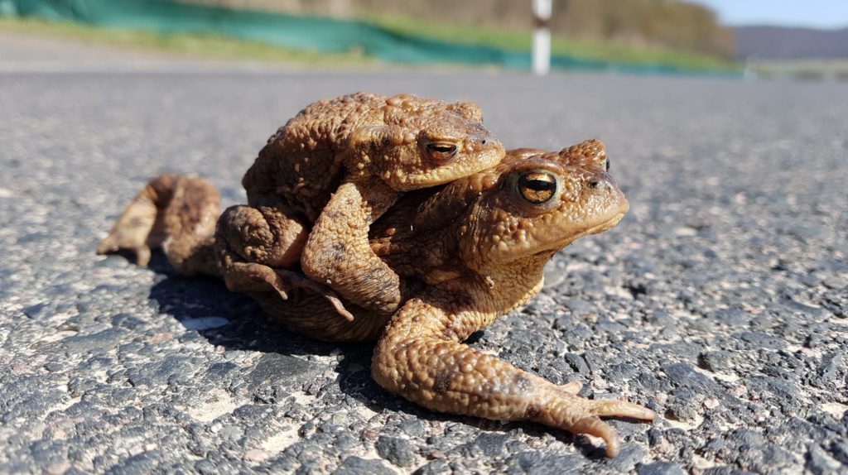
**How far are the point at <436, 323> and the mating toad pair at <398, 246> from each other?**
1.9 cm

**How far are the point at <424, 292> and the point at <511, 348> from each other?**
2.4 cm

**The point at <436, 323> is how far from the camera?**
18.5 cm

**Work out how far the mating toad pair at <398, 246> is from the camera's viewpoint.**
19.1 cm

